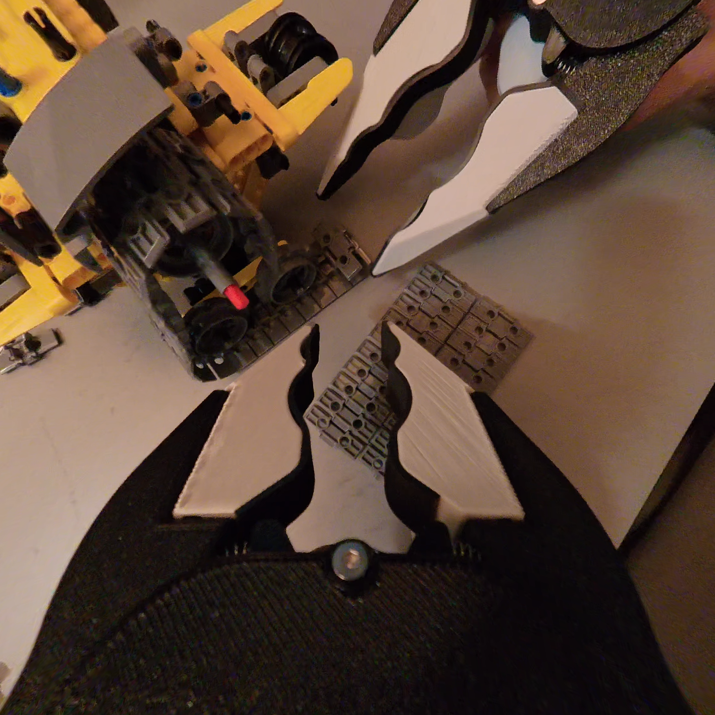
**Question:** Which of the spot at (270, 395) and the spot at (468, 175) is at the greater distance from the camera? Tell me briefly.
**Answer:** The spot at (468, 175), I'd say.

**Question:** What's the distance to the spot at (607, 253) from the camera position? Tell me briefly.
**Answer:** Roughly 20.0 centimetres.

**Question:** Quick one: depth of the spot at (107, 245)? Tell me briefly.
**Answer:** I'd say 9.4 centimetres.

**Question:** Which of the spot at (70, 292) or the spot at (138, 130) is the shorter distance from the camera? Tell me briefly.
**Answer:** Closer: the spot at (138, 130)

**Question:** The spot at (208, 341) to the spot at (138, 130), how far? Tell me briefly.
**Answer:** About 11.0 centimetres, straight-line.

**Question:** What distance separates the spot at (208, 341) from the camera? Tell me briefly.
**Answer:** I'd say 16.6 centimetres.

